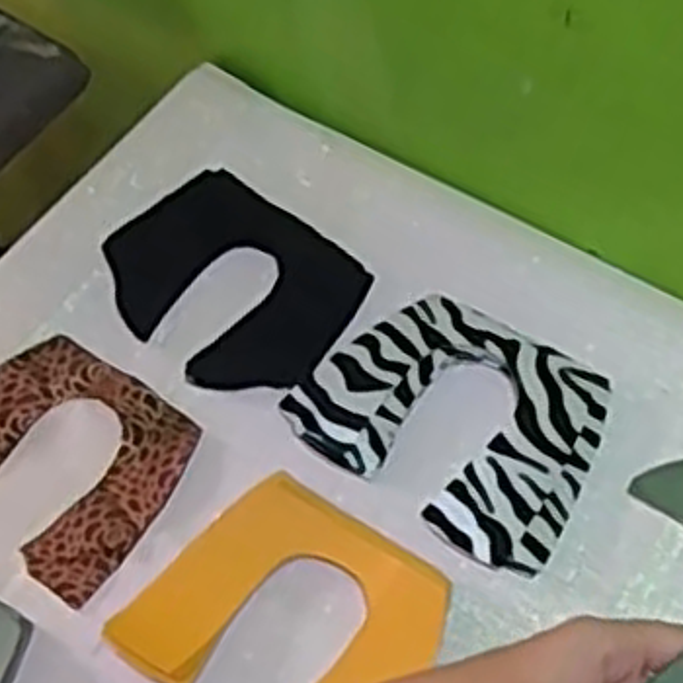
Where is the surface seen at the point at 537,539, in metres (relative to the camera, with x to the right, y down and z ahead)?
(0.103, 0.104, 0.645)

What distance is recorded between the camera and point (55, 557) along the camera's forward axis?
667mm

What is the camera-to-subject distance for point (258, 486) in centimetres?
67.2

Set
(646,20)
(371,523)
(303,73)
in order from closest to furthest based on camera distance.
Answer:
1. (646,20)
2. (371,523)
3. (303,73)

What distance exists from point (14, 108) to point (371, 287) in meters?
0.305

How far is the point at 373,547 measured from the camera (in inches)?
25.26

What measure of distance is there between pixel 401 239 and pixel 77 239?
0.202 meters

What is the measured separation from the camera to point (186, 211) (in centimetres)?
77.2

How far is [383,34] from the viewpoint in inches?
28.68

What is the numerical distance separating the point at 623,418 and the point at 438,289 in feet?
0.442

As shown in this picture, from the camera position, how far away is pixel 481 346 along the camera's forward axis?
0.709 metres

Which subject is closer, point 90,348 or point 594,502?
point 594,502

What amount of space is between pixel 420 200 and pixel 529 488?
0.738 ft

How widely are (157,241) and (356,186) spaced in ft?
0.446

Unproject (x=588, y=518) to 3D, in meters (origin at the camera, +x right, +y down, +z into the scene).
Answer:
(0.132, 0.094, 0.655)

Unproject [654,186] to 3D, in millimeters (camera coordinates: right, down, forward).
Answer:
(173, -86, 677)

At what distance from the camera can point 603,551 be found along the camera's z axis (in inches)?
25.47

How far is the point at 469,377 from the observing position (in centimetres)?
70.0

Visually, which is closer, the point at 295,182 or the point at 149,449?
the point at 149,449

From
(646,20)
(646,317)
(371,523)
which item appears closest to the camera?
(646,20)

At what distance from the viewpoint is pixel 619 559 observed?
64.5 centimetres

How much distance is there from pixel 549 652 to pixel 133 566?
0.316 metres
